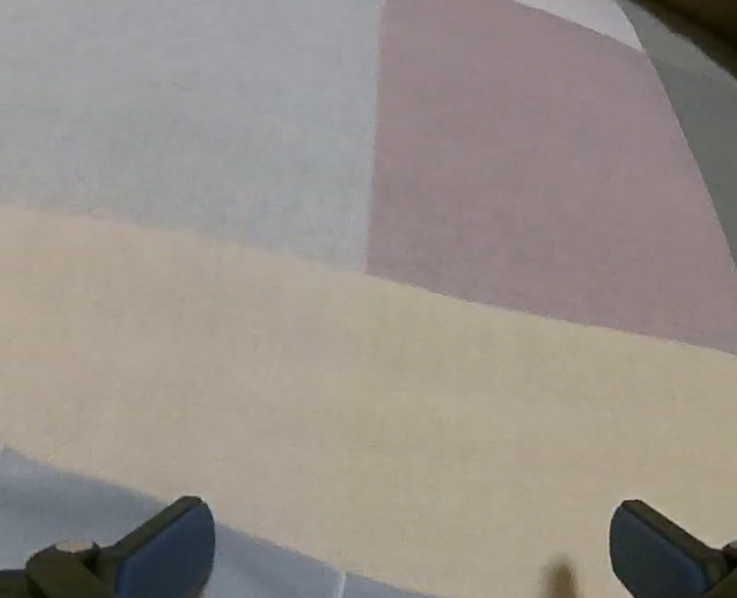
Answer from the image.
Which of the point at x=38, y=538 and the point at x=1, y=288 is at the front, depth-wise?
=> the point at x=38, y=538
Depth of the point at x=603, y=415 from the viewer?
=> 20 centimeters
How far is the point at x=1, y=288 away from the point at x=603, y=415?
=> 18 centimeters
Camera distance of the point at x=410, y=570?
=> 16 centimeters
Identify the one closer to the camera: the point at x=135, y=502 or the point at x=716, y=508.
=> the point at x=135, y=502
Tell me if the point at x=419, y=180 is beyond 10 centimeters from the camera. Reply YES or NO.
=> YES
